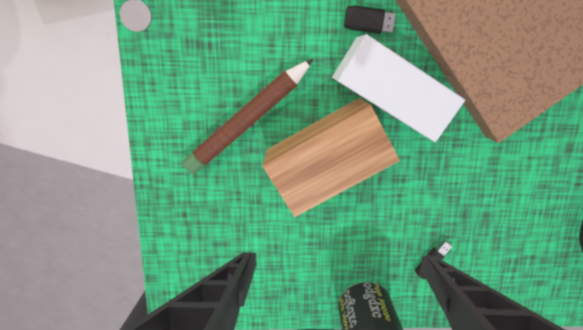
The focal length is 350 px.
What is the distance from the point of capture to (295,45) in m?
0.281

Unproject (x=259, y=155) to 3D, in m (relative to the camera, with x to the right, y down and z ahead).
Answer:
(-0.027, -0.009, 0.310)

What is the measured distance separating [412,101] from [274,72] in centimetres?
11.5

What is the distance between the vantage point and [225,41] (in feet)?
0.922

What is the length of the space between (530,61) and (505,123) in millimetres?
51

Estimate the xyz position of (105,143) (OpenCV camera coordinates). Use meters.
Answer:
(-0.161, -0.019, 0.310)

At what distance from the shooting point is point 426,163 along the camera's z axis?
310 mm

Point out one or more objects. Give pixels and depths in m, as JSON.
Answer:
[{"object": "box", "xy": [532, 1], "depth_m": 0.246}, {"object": "coin", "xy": [135, 15], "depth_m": 0.274}, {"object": "marker", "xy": [245, 118], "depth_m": 0.284}, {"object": "block", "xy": [329, 156], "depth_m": 0.260}, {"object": "plug", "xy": [368, 19], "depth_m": 0.265}, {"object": "can", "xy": [368, 308], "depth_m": 0.308}]

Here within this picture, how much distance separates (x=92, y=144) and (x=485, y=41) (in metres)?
0.334

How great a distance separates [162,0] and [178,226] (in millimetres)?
196

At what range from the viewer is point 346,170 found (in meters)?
0.263

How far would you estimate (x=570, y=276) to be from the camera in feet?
1.128

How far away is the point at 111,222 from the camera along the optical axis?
109.1 centimetres

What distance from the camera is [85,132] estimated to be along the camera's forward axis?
30.7 cm

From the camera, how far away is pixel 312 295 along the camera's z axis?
0.353m
